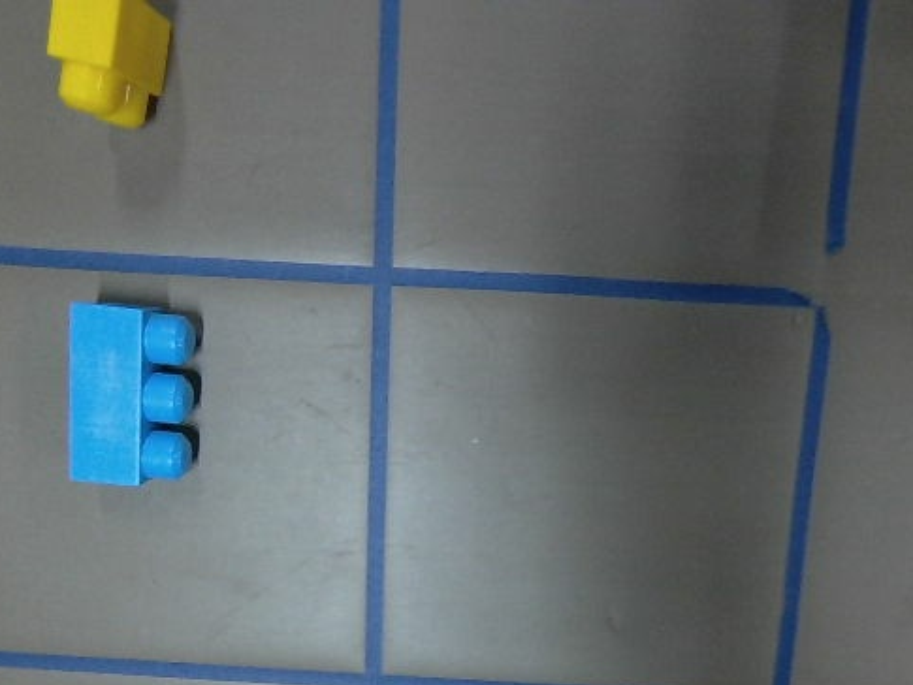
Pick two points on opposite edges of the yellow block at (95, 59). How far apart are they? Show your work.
Physical span ~ 5.7 cm
Opposite edges: (50, 54), (164, 67)
Span in the image = sqrt((164 - 50)**2 + (67 - 54)**2) = 115 px
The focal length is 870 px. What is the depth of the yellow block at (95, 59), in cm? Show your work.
Depth = focal length * physical span / span in the image = 870 * 5.7 / 115 = 43.1 cm
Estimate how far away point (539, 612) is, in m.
0.514
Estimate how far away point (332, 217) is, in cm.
47.1
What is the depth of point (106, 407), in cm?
46.0
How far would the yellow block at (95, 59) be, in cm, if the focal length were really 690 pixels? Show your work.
Depth = focal length * physical span / span in the image = 690 * 5.7 / 115 = 34.2 cm
